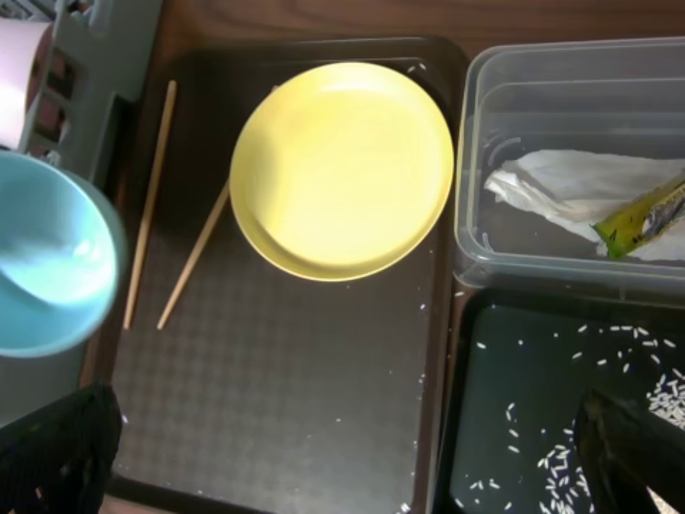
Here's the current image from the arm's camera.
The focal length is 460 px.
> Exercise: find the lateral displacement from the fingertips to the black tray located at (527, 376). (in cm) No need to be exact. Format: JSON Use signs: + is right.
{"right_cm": 13}
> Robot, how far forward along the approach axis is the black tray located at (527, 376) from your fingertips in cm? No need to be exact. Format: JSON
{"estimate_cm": 19}
